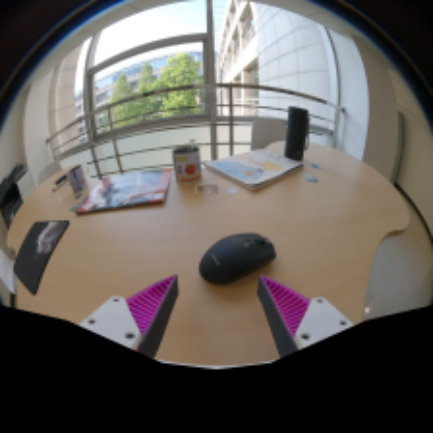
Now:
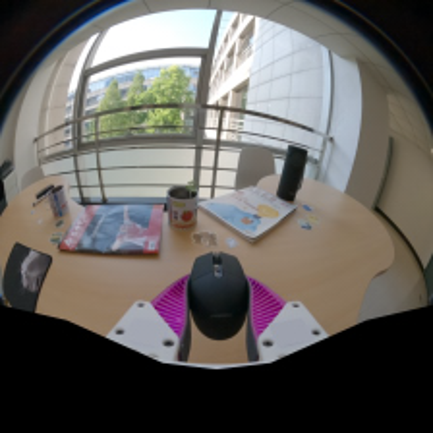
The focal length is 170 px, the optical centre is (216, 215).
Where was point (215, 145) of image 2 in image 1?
[229, 121]
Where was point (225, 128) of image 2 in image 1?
[235, 103]
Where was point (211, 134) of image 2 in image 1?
[224, 111]
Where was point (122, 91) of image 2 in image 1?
[132, 83]
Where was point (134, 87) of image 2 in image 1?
[144, 78]
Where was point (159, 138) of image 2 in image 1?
[173, 119]
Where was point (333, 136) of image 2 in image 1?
[344, 107]
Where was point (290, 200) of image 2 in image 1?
[298, 159]
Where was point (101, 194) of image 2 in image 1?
hidden
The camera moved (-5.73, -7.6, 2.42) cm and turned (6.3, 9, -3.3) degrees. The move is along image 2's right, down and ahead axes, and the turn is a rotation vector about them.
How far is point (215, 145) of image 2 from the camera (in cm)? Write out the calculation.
In image 1: (229, 121)
Lens distortion: too large to triangulate
Depth: about 159.7 cm
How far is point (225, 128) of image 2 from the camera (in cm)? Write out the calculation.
In image 1: (235, 103)
Lens distortion: too large to triangulate
Depth: about 147.5 cm
